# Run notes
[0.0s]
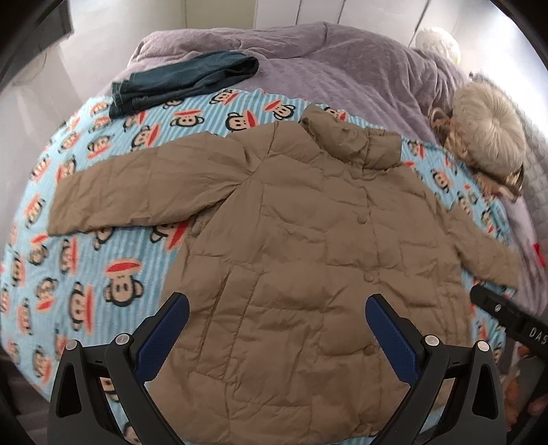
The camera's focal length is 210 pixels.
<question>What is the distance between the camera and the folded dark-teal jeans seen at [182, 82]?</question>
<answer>427 mm</answer>
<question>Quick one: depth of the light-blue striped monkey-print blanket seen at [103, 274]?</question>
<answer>248 mm</answer>
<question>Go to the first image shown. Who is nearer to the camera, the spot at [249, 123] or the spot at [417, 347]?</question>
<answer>The spot at [417, 347]</answer>
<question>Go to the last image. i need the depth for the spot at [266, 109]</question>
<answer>438 mm</answer>
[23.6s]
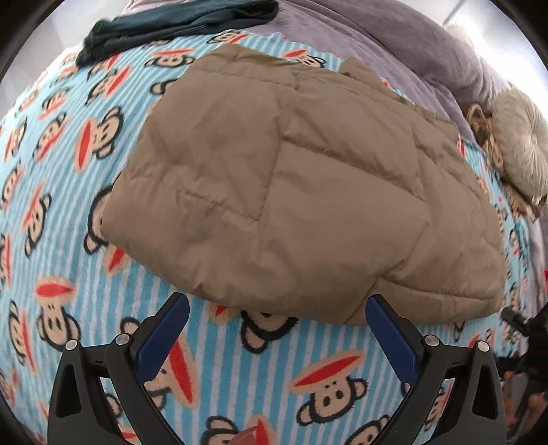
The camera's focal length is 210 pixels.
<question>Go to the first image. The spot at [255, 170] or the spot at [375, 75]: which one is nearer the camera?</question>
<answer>The spot at [255, 170]</answer>
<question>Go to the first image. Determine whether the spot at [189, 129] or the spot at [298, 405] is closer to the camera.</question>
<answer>The spot at [298, 405]</answer>
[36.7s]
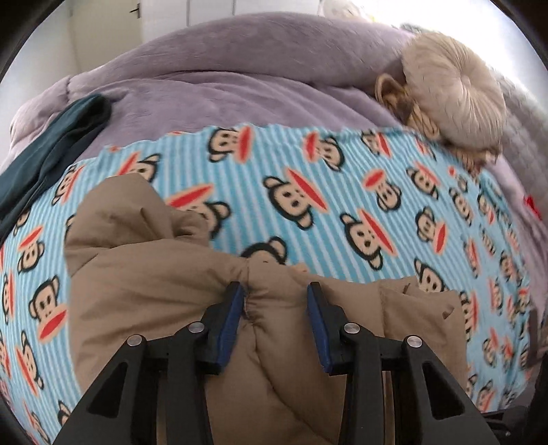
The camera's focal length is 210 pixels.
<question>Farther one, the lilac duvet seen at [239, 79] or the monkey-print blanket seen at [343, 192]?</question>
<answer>The lilac duvet</answer>
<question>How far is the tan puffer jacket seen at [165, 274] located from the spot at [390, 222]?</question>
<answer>284 mm</answer>
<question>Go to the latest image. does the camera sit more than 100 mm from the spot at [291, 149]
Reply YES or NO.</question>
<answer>YES</answer>
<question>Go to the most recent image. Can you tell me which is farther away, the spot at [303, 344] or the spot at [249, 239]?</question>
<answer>The spot at [249, 239]</answer>
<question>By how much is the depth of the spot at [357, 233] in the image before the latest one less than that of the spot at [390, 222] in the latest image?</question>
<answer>150 mm</answer>
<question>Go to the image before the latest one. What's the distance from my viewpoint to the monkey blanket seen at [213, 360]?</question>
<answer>137 mm</answer>
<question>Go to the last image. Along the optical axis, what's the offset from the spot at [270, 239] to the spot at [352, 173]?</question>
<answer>74 mm</answer>
